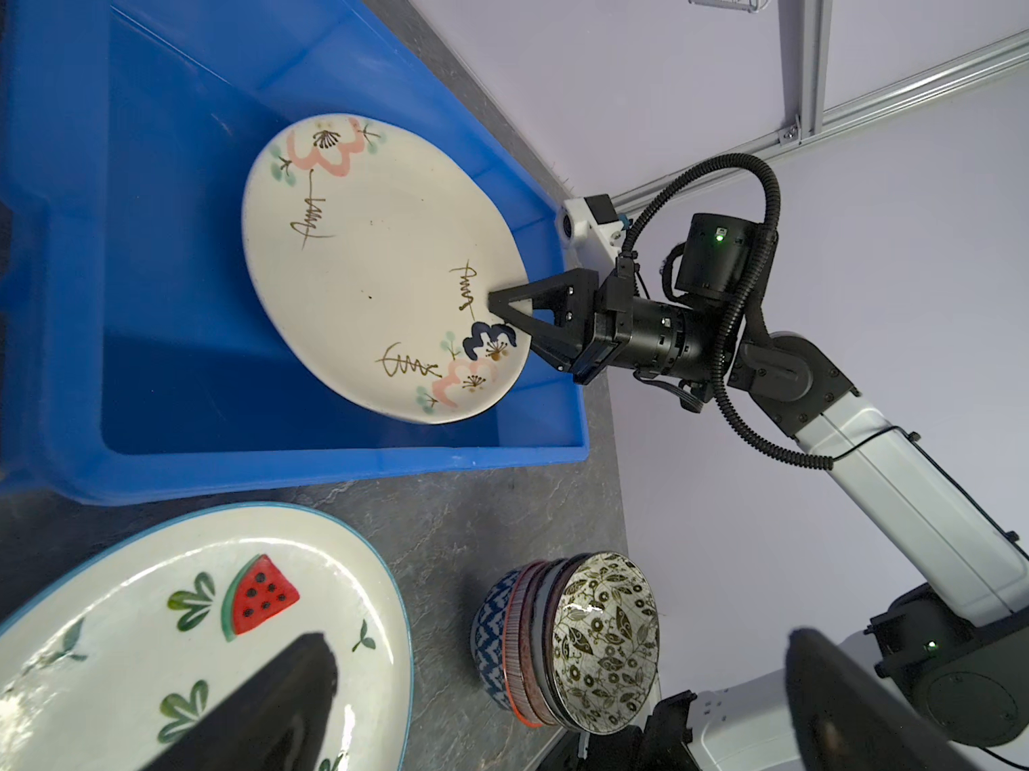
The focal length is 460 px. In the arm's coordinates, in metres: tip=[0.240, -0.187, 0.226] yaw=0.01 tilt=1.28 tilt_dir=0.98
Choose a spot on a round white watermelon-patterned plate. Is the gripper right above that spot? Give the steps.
Round white watermelon-patterned plate: pixel (110, 664)
Spot straight below the gripper: (102, 655)
Error right in the image ≈ 0.004 m
Error up in the image ≈ -0.003 m
Image right, in the arm's axes = (cos(yaw), sin(yaw)) = (cos(0.01), sin(0.01)) = (1.000, 0.010)
Image up, in the arm's axes = (-sin(yaw), cos(yaw)) = (-0.010, 1.000)
Move = error right × image right + error up × image up = 0.004 × (1.000, 0.010) + (-0.003) × (-0.010, 1.000) = (0.004, -0.003) m
Goal = tip + move = (0.240, -0.187) + (0.004, -0.003) = (0.244, -0.190) m
Length of the move = √(0.004² + (-0.003)²) = 0.005 m
Lined up (within 0.02 m)? 0.005 < 0.02, so yes
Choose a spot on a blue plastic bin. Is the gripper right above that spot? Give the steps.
Blue plastic bin: pixel (164, 399)
Spot straight below the gripper: (102, 655)
Error right in the image ≈ -0.004 m
Error up in the image ≈ 0.102 m
Image right, in the arm's axes = (cos(yaw), sin(yaw)) = (cos(0.01), sin(0.01)) = (1.000, 0.010)
Image up, in the arm's axes = (-sin(yaw), cos(yaw)) = (-0.010, 1.000)
Move = error right × image right + error up × image up = -0.004 × (1.000, 0.010) + 0.102 × (-0.010, 1.000) = (-0.005, 0.102) m
Goal = tip + move = (0.240, -0.187) + (-0.005, 0.102) = (0.235, -0.085) m
Length of the move = √((-0.005)² + 0.102²) = 0.102 m
Lined up (within 0.02 m)? 0.102 ≥ 0.02, so no
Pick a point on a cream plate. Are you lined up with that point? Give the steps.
Cream plate: pixel (381, 249)
Spot straight below the gripper: (102, 655)
Error right in the image ≈ 0.065 m
Error up in the image ≈ 0.225 m
Image right, in the arm's axes = (cos(yaw), sin(yaw)) = (cos(0.01), sin(0.01)) = (1.000, 0.010)
Image up, in the arm's axes = (-sin(yaw), cos(yaw)) = (-0.010, 1.000)
Move = error right × image right + error up × image up = 0.065 × (1.000, 0.010) + 0.225 × (-0.010, 1.000) = (0.063, 0.226) m
Goal = tip + move = (0.240, -0.187) + (0.063, 0.226) = (0.303, 0.039) m
Length of the move = √(0.063² + 0.226²) = 0.235 m
Lined up (within 0.02 m)? 0.235 ≥ 0.02, so no
